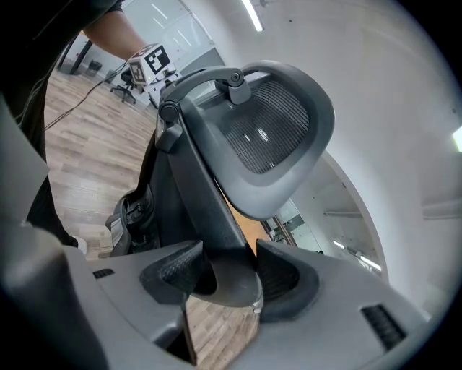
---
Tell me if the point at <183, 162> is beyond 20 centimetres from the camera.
no

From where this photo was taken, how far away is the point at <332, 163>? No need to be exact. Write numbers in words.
one hundred forty-three centimetres

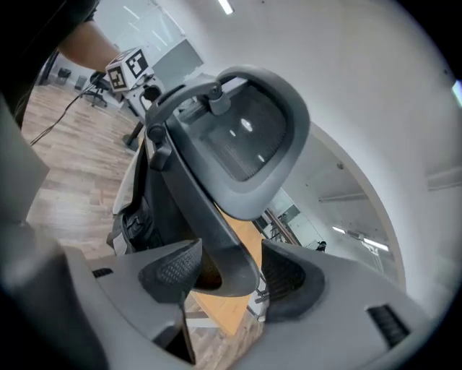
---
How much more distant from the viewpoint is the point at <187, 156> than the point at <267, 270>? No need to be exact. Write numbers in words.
four centimetres

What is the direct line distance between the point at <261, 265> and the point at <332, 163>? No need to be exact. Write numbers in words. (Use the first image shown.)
two hundred nineteen centimetres

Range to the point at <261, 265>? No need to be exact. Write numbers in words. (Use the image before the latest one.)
seven centimetres

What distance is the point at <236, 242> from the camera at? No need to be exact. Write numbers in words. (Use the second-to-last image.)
nine centimetres

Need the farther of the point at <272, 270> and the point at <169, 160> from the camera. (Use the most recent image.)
the point at <169, 160>

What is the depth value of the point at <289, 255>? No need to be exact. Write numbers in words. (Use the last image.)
six centimetres

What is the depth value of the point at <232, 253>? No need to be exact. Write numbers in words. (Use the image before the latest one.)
nine centimetres

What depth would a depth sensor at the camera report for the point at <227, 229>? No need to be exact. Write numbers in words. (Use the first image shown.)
nine centimetres

